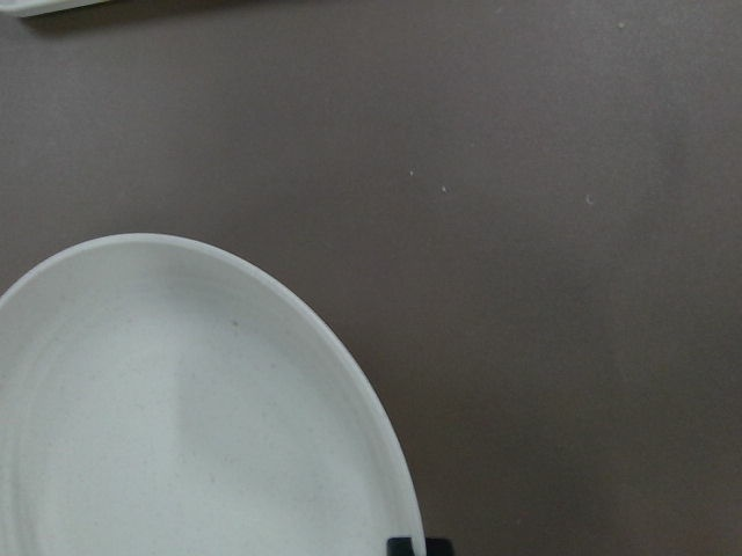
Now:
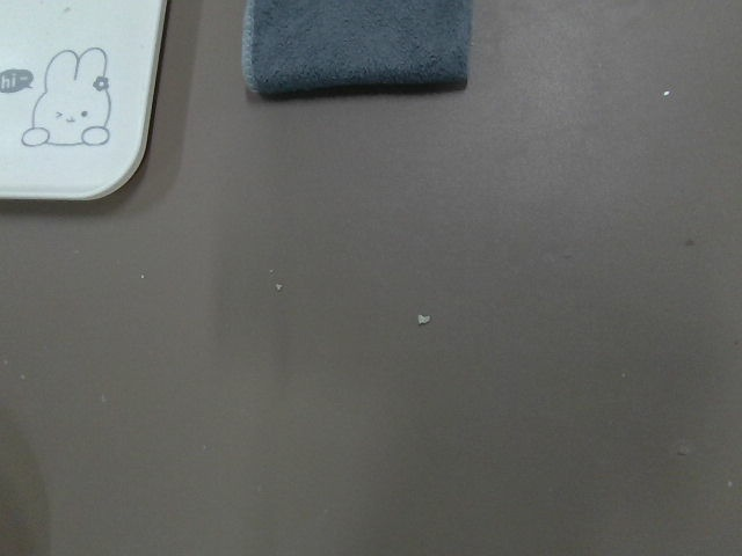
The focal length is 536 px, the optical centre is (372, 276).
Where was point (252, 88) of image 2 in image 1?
out of view
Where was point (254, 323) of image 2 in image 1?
out of view
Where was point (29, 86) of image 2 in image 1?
out of view
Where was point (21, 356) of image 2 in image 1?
[434, 162]
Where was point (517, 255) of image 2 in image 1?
out of view
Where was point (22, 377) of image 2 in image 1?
[442, 190]
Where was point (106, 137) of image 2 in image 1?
out of view
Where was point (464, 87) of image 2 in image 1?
out of view
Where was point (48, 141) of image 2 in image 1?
out of view
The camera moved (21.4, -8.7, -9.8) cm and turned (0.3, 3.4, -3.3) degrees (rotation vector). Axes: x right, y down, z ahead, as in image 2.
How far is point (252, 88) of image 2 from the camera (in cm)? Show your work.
Same point in image 1: out of view, so can't triangulate
Estimated depth ≈ 29.6 cm
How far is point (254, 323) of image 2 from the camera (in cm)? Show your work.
Same point in image 1: out of view, so can't triangulate
Estimated depth ≈ 28.2 cm
